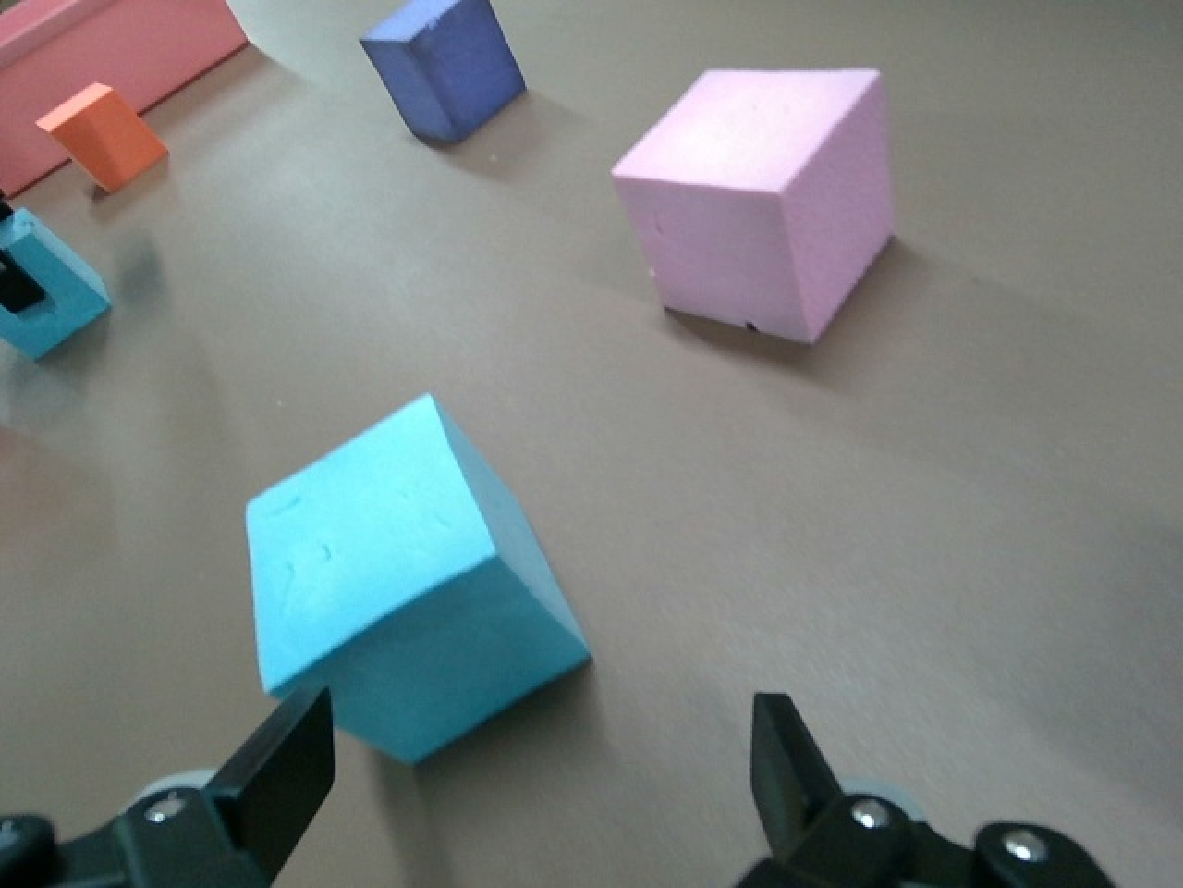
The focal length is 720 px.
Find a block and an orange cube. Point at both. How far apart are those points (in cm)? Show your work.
Block: at (753, 193), depth ~ 20.3 cm
Orange cube: at (100, 130), depth ~ 59.8 cm
Offset across the image ~ 50.2 cm
Depth offset = 59.8 - 20.3 = 39.5 cm
Total distance = sqrt(offset across the image**2 + depth offset**2) = sqrt(50.2**2 + 39.5**2) = 63.9 cm
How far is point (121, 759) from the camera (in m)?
0.24
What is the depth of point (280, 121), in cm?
58.1
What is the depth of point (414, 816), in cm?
19.0
